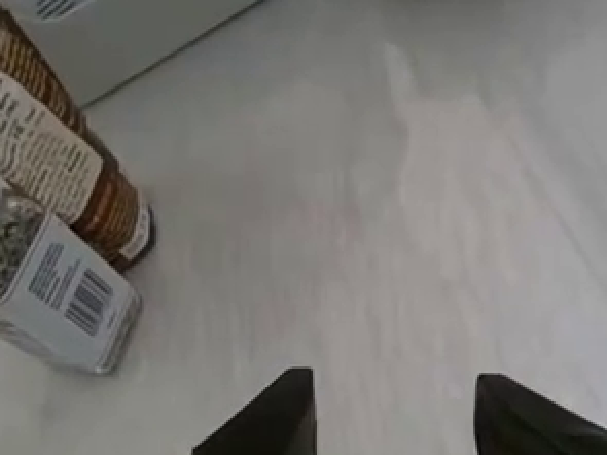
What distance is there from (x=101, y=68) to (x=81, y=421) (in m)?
0.20

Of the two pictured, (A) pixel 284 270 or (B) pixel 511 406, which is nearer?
(B) pixel 511 406

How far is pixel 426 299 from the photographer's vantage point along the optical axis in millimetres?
271

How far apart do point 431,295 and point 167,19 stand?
0.23 meters

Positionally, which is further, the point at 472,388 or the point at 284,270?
the point at 284,270

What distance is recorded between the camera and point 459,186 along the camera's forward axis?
11.72 inches

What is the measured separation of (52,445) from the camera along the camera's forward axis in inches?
11.33

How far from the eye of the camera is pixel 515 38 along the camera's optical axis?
33.8cm

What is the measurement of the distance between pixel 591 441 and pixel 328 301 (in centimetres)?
21.2

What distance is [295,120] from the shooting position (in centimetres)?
35.4

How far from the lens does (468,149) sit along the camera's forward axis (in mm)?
308

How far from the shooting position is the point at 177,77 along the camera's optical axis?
0.40 metres

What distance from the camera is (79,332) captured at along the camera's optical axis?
0.898 feet

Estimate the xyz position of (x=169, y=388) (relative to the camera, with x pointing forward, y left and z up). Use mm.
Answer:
(286, 57, -69)

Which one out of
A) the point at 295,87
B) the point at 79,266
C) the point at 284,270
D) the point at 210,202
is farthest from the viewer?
the point at 295,87

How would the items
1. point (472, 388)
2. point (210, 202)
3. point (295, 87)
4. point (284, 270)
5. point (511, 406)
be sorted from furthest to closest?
point (295, 87), point (210, 202), point (284, 270), point (472, 388), point (511, 406)

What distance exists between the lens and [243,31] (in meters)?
0.41

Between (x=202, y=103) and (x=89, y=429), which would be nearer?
(x=89, y=429)

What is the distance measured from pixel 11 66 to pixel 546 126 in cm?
22.6

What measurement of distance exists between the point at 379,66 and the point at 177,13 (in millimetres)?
122

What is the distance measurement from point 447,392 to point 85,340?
149 millimetres

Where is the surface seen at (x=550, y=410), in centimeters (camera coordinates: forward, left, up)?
(8.5, -3.3, -2.4)

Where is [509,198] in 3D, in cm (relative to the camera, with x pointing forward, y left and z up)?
(28.6, -8.9, 1.2)
